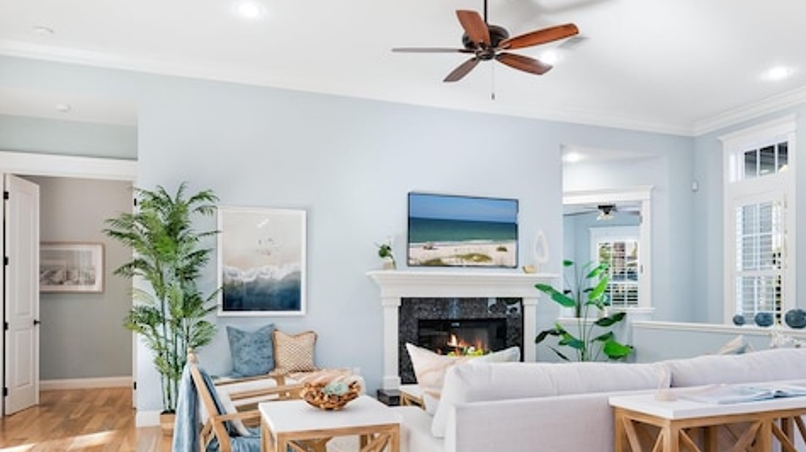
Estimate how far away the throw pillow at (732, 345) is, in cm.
404.3
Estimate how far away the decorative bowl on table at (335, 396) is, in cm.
287.1
